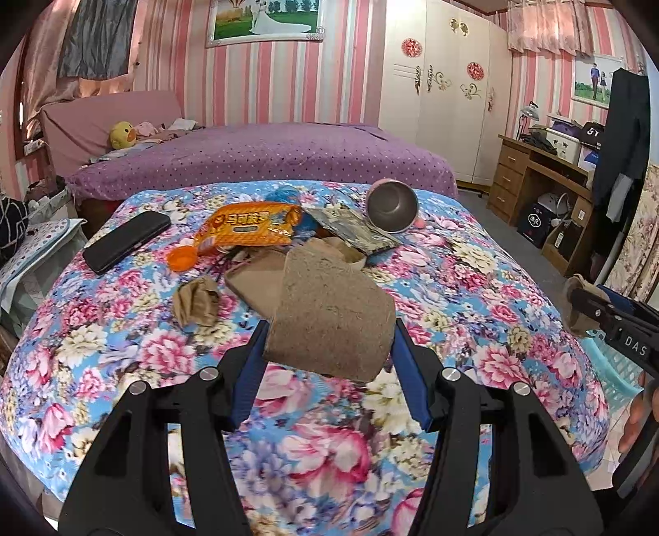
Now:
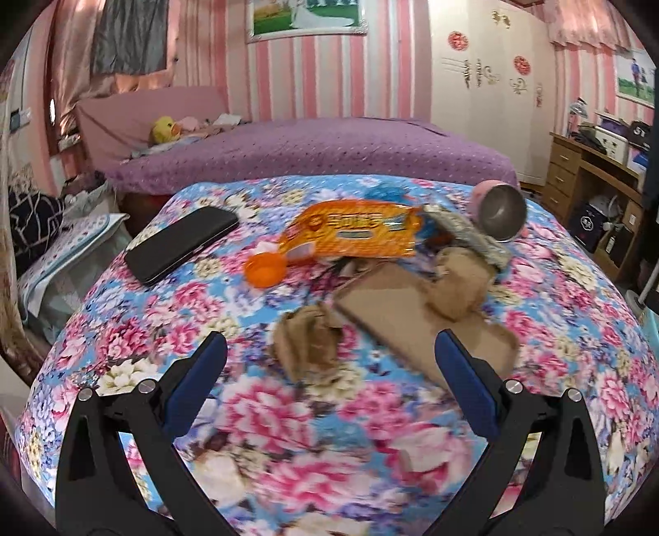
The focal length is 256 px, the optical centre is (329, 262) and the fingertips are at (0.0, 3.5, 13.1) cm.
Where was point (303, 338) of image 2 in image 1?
[189, 298]
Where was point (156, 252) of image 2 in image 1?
[106, 248]
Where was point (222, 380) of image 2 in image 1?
[143, 332]
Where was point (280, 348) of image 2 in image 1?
[175, 305]
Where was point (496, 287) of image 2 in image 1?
[370, 269]
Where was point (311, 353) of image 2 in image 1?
[193, 309]
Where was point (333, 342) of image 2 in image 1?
[208, 301]
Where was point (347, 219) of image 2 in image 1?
[241, 217]
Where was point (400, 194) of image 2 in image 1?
[289, 195]
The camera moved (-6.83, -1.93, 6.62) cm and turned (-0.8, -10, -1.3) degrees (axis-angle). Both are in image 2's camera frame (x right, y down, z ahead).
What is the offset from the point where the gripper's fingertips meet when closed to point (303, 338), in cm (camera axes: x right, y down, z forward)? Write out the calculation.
In image 1: (189, 298)
Lens distortion: too large to triangulate
Depth by eye ≈ 14.2 cm
Right of the camera ≈ -1.4 cm
Down from the camera ≈ 4.4 cm
Offset = (right, down, depth) - fingertips = (-1.4, 4.4, 14.2) - (0.0, 3.5, 13.1) = (-1.4, 0.9, 1.1) cm
Between the fingers? maybe
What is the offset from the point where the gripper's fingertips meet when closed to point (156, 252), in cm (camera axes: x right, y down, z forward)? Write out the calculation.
In image 1: (106, 248)
Lens distortion: too large to triangulate
Depth by eye ≈ 24.7 cm
Right of the camera ≈ -20.0 cm
Down from the camera ≈ -1.1 cm
Offset = (right, down, depth) - fingertips = (-20.0, -1.1, 24.7) - (0.0, 3.5, 13.1) = (-20.0, -4.6, 11.6) cm
Between the fingers? no
